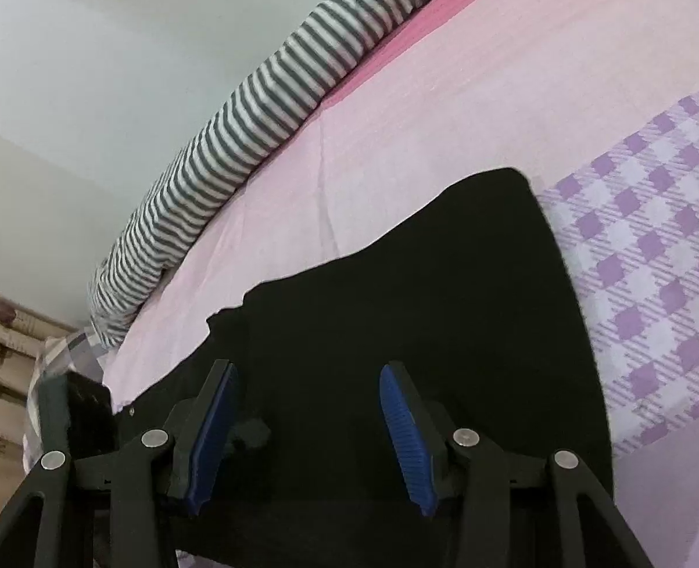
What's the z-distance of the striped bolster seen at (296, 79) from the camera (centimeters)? 35.7 cm.
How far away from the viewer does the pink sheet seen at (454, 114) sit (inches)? About 9.2 in from the camera.
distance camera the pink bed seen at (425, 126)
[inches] About 9.8 in.
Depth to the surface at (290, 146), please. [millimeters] It's about 401 mm away.
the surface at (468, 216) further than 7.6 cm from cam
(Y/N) Y
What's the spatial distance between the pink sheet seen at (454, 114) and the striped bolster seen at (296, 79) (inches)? That's roughly 8.4 in.
